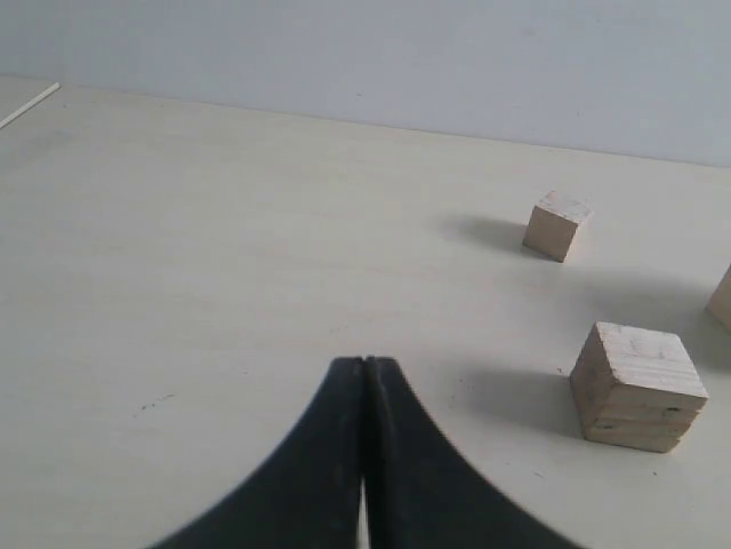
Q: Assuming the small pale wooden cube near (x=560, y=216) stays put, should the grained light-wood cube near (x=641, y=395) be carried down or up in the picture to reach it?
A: Up.
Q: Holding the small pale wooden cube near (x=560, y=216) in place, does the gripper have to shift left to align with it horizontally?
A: No.
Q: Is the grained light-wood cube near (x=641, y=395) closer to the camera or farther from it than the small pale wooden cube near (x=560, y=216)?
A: Closer.
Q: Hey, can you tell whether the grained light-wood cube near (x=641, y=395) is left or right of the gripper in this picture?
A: Right.
